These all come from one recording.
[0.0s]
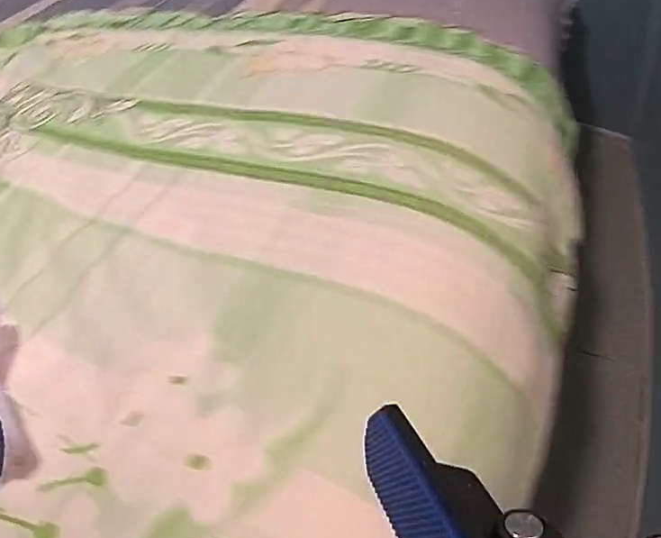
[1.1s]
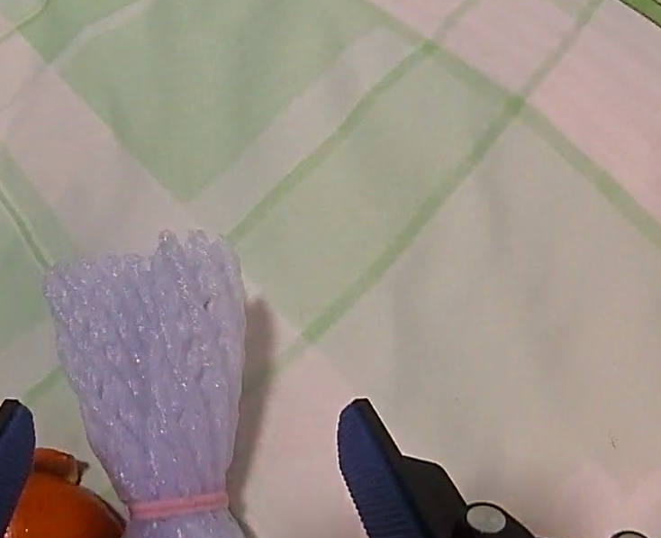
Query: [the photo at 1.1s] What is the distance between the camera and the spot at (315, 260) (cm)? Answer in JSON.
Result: {"estimate_cm": 18.4}
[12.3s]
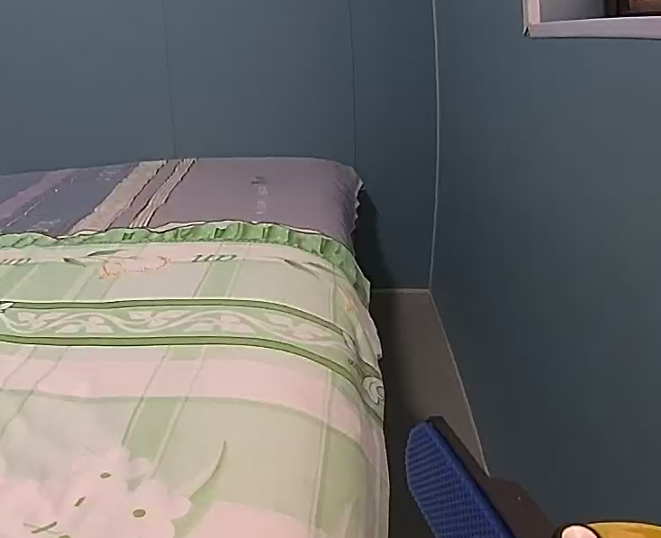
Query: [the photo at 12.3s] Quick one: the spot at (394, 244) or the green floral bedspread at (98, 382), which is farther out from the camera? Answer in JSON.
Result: {"estimate": "spot at (394, 244)"}
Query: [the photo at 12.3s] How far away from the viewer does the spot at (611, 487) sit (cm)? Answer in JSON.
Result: {"estimate_cm": 59.0}
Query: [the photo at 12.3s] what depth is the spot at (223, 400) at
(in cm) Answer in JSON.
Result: {"estimate_cm": 47.7}
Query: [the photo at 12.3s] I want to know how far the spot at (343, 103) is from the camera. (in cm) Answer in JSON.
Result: {"estimate_cm": 170.4}
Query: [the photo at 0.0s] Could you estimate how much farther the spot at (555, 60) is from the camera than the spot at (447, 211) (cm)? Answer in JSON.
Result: {"estimate_cm": 45.7}
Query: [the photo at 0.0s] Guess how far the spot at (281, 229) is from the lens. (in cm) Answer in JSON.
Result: {"estimate_cm": 41.1}
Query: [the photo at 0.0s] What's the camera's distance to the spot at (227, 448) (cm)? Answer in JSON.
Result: {"estimate_cm": 28.1}
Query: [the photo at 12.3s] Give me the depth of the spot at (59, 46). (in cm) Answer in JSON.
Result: {"estimate_cm": 160.6}
